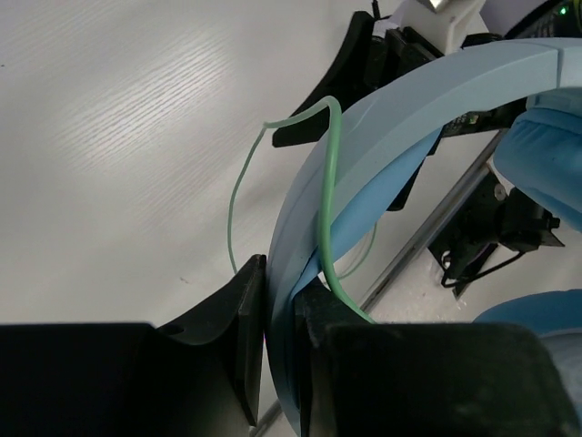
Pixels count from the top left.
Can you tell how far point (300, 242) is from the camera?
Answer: 3.9 inches.
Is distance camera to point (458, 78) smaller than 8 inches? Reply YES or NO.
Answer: YES.
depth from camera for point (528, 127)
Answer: 4.9 inches.
